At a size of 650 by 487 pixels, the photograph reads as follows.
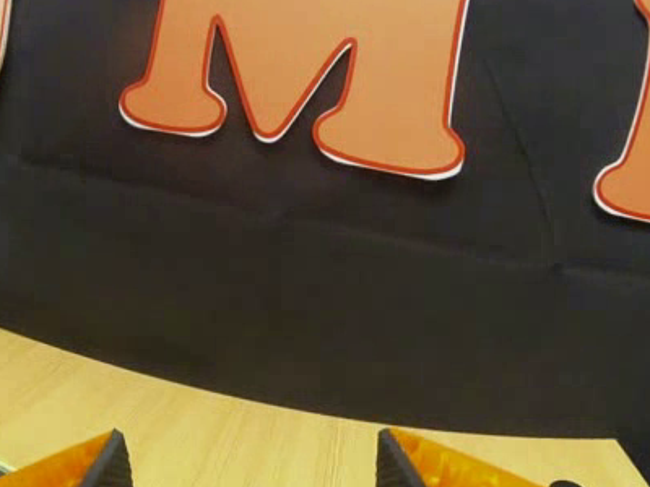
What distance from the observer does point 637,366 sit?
1.886 ft

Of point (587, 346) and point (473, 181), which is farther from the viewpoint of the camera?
point (587, 346)

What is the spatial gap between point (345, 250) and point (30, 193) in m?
0.382

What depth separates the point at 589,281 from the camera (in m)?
0.537

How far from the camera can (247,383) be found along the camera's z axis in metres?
0.643

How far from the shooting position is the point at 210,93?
19.46 inches

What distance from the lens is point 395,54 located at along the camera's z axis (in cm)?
46.5

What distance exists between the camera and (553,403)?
61.1 cm

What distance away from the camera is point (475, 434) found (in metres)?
0.650

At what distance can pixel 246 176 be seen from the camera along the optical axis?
20.71 inches

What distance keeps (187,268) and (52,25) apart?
14.01 inches

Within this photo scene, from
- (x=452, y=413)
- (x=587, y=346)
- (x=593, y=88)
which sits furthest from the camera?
(x=452, y=413)

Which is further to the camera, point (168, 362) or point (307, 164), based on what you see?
point (168, 362)

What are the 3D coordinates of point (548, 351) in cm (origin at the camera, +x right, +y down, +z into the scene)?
(27.1, 14.9, 57.9)

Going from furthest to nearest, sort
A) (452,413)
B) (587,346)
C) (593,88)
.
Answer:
(452,413) → (587,346) → (593,88)

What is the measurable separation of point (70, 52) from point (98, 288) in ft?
1.063

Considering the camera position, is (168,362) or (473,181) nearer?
(473,181)

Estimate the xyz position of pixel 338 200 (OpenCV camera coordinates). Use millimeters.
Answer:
(14, -49, 528)

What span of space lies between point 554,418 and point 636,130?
1.380 feet

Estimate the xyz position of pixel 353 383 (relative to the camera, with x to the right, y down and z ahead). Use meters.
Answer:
(0.039, 0.196, 0.626)

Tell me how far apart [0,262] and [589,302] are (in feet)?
2.420

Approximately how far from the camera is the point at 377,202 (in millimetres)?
525

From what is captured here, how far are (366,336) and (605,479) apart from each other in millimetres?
423
